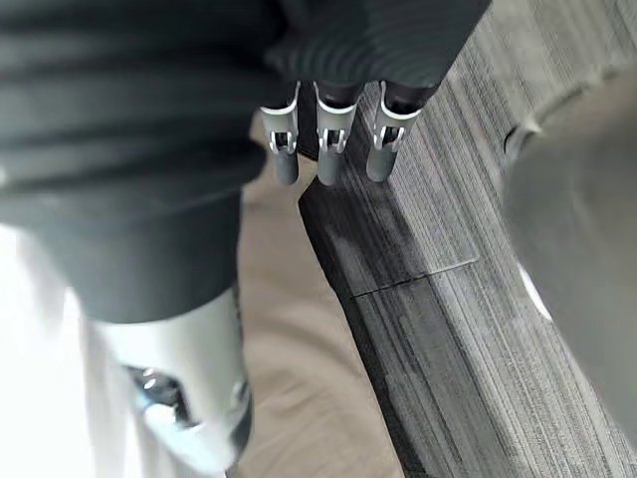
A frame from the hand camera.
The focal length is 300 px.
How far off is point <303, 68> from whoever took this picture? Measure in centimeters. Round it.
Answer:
It's roughly 6cm from the lens.
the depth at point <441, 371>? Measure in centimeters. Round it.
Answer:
Close to 62cm.
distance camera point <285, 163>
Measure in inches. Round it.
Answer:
Its depth is about 6in.
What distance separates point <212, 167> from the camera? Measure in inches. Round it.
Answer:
That's 2in.
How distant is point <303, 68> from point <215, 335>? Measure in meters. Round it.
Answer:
0.06m or so.
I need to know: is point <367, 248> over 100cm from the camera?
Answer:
No
